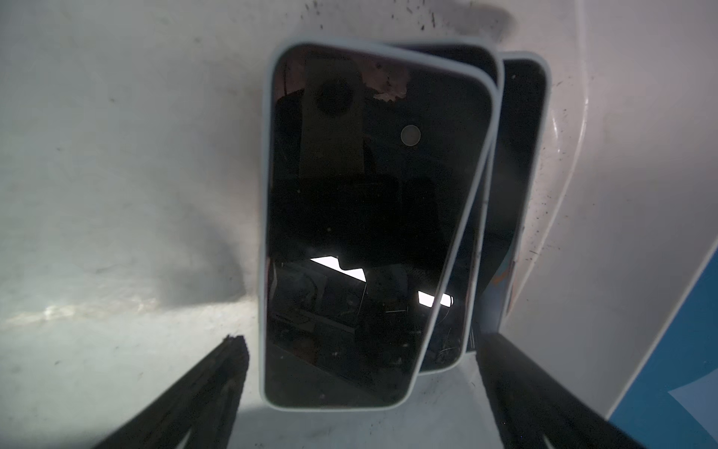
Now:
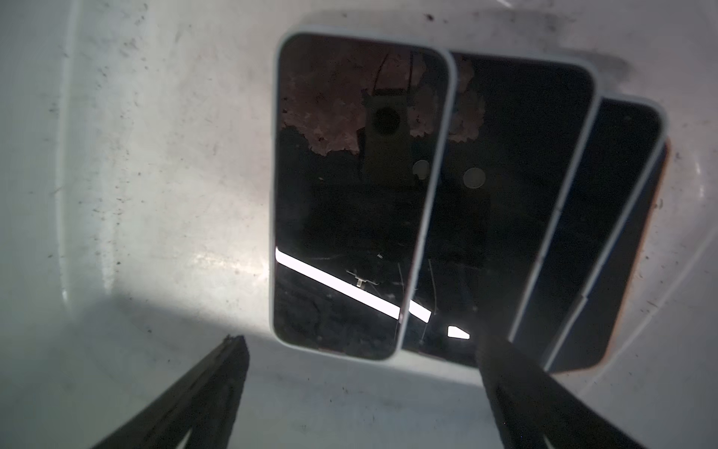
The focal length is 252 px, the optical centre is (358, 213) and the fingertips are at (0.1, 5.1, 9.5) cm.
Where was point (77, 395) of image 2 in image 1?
out of view
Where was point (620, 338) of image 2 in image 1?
[515, 287]
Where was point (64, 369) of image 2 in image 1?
out of view
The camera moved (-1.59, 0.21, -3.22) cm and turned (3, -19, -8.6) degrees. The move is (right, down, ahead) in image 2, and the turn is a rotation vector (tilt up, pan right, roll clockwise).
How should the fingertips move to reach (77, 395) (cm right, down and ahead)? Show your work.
Same point in image 1: out of view, so can't triangulate
Depth by eye ≈ 12.1 cm
Right of the camera ≈ -13.5 cm
Down from the camera ≈ 8.2 cm
Offset = (right, down, depth) − fingertips = (-13.5, 8.2, 12.1) − (0.1, 5.1, 9.5) = (-13.6, 3.1, 2.6) cm
Would the fingertips close on that exact spot? no
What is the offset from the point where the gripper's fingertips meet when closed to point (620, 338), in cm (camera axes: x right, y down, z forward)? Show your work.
Same point in image 1: (515, 287)
Lens distortion: small
Without the rotation = (515, 287) rotated by (-3, 19, 8.6) degrees = (653, 369)
Parallax in x = 653 − 620 = 33 px
Pixels from centre = 653 − 358 = 295 px
Depth = (focal length × move right − pixels from centre × move ahead) / parallax = (252 × (-1.59) − 295 × (-3.22)) / 33 = (-400.68 − (-949.9)) / 33 = 549.22 / 33 = 16.6 cm
Right of the camera ≈ 17.3 cm
Down from the camera ≈ 7.8 cm
Offset = (right, down, depth) − fingertips = (17.3, 7.8, 16.6) − (0.1, 5.1, 9.5) = (17.2, 2.7, 7.1) cm
Would the fingertips close on that exact spot? no
